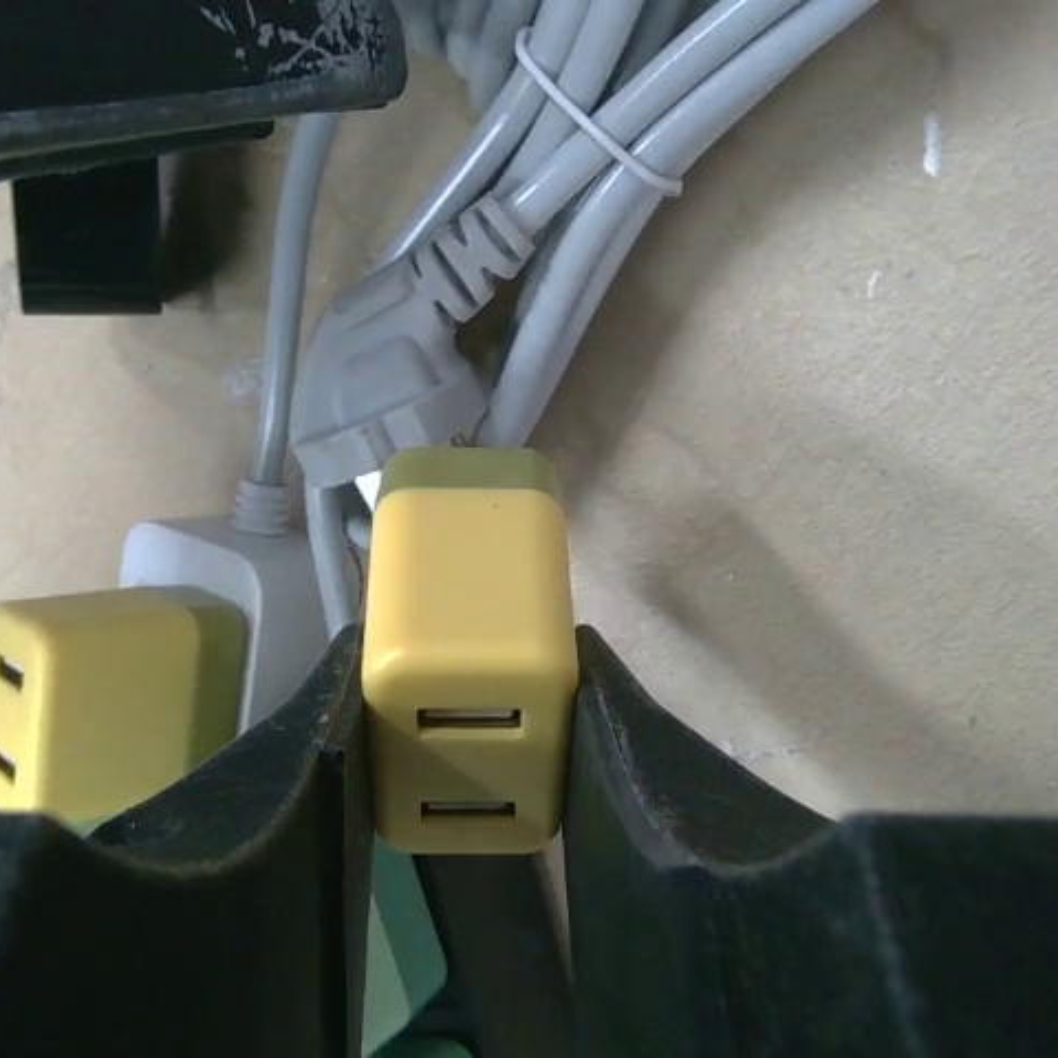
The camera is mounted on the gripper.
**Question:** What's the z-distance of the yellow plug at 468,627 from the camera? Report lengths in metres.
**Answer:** Somewhere near 0.112 m.

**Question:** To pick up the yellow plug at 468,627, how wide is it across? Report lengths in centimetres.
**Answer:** Roughly 2.5 cm.

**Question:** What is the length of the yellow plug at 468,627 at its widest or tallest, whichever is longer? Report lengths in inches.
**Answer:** Roughly 2.1 in at its longest.

